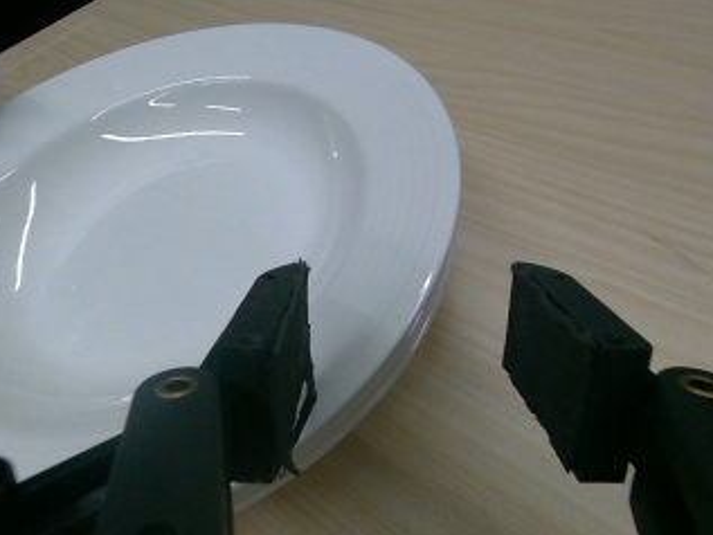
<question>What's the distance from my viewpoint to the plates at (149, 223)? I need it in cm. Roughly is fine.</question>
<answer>Roughly 21 centimetres from the viewpoint.</answer>
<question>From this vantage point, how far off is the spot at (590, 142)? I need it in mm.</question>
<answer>220 millimetres, roughly.</answer>
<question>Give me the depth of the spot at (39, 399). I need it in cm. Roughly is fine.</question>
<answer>About 16 centimetres from the camera.</answer>
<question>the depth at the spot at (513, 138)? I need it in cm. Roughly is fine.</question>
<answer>Looks like 23 centimetres.</answer>
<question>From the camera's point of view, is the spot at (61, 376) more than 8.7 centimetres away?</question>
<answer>yes</answer>
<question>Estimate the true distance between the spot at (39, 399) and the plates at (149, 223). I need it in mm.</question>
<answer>They're about 83 millimetres apart.</answer>
